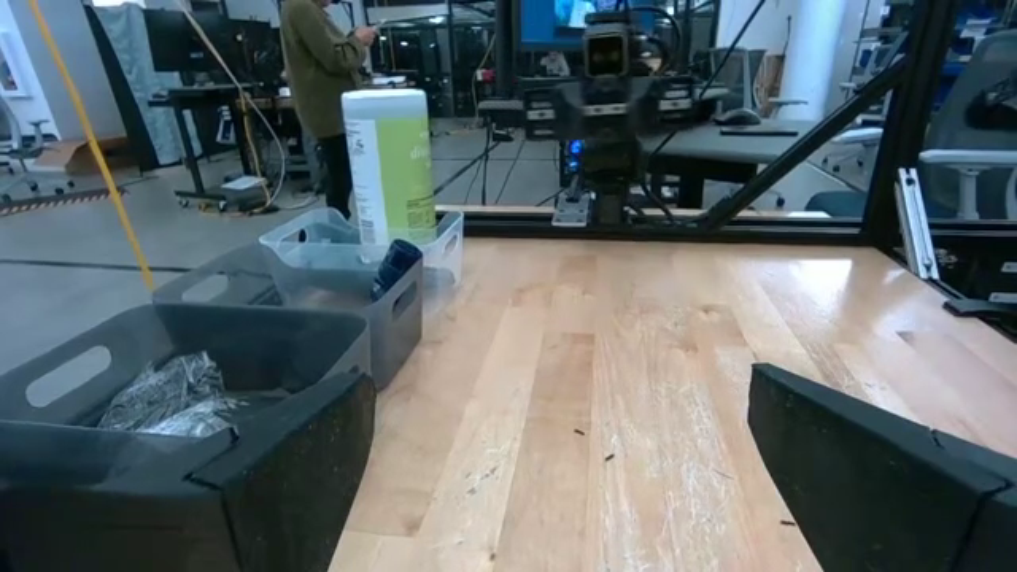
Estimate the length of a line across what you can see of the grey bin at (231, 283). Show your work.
True size ~ 21.3 cm
Edges: (221, 256), (420, 333)
Size in the image = sqrt((420 - 221)**2 + (333 - 256)**2) = 213 px
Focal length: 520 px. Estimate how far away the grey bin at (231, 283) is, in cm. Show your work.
Depth = focal length * true size / size in the image = 520 * 21.3 / 213 = 52.0 cm
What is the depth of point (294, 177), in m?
4.729
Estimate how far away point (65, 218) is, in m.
4.441
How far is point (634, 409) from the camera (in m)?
0.392
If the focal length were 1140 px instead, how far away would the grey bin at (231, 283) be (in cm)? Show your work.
Depth = focal length * true size / size in the image = 1140 * 21.3 / 213 = 114.0 cm
